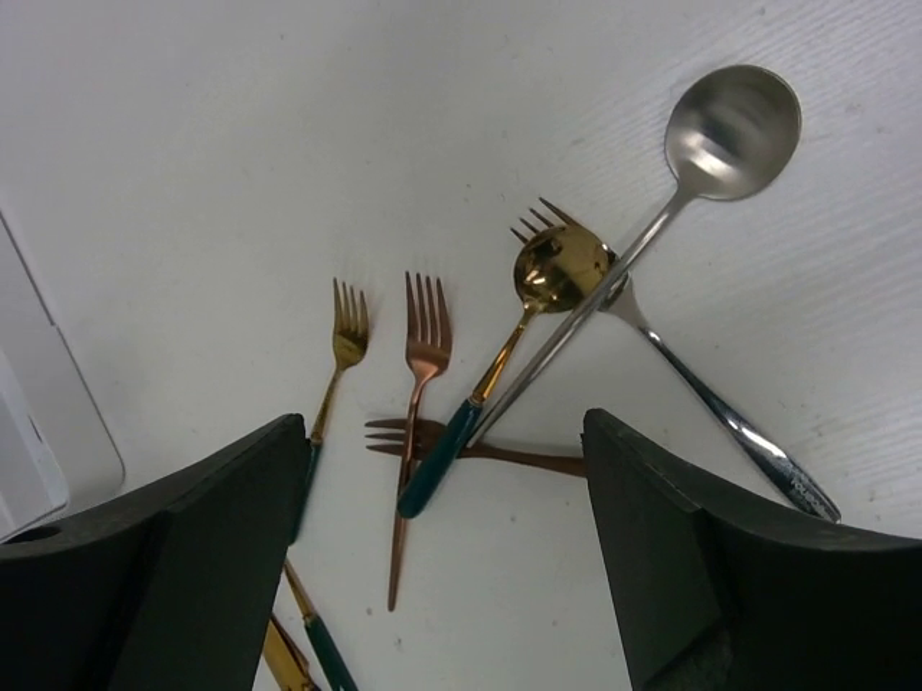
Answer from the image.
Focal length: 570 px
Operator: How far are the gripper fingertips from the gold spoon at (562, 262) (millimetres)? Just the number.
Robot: 116
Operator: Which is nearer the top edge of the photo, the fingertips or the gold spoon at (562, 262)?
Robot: the gold spoon at (562, 262)
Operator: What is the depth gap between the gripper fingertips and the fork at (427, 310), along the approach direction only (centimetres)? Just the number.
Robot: 12.9
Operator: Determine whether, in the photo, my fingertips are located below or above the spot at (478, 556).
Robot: above
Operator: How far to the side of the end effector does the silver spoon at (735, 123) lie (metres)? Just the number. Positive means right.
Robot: +0.109
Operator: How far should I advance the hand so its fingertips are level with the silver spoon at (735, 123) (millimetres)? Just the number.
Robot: 122
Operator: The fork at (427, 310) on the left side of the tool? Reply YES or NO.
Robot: YES
